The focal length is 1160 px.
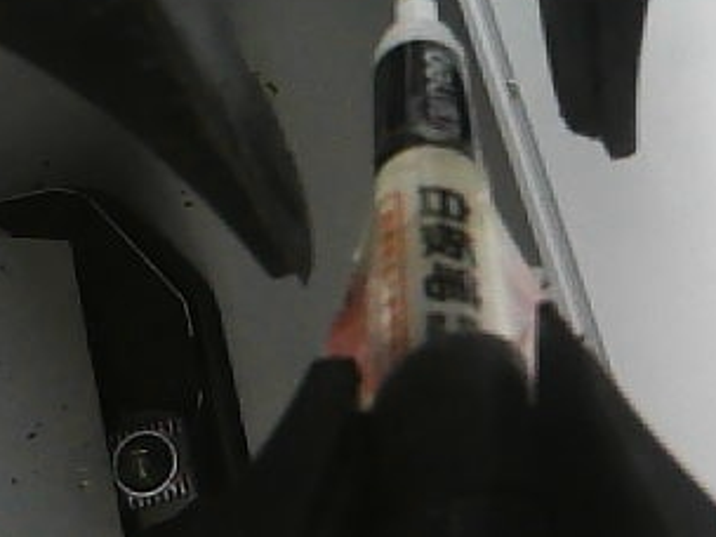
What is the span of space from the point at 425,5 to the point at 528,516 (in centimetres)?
11.9

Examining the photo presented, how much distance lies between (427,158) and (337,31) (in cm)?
111.3

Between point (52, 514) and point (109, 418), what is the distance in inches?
6.75

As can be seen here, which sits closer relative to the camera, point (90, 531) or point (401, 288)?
point (401, 288)

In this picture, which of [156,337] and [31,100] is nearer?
[156,337]

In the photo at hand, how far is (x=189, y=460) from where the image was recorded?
3.305ft

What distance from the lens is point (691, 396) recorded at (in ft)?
1.44

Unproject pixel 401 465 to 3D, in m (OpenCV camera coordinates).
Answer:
(0.003, 0.015, 0.092)

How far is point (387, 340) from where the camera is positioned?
0.416 ft

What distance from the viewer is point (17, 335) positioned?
33.02 inches

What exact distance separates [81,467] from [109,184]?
1.230ft

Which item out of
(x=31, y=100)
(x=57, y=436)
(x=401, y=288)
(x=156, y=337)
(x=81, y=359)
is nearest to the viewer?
(x=401, y=288)

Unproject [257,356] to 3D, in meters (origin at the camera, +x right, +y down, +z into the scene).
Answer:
(-0.100, 0.087, 1.199)

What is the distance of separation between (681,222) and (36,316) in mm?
574

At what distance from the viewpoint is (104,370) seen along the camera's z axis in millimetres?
1025

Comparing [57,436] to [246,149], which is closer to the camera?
[246,149]

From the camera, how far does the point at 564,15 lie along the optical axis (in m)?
0.16

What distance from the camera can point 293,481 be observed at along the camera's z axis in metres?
0.09

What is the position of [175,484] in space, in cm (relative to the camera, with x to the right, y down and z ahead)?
(-14.3, 16.8, 96.2)

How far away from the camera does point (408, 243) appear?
137 mm

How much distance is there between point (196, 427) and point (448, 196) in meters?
0.93

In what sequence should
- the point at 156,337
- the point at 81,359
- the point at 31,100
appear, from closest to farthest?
1. the point at 81,359
2. the point at 156,337
3. the point at 31,100

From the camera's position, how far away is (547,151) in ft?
1.59
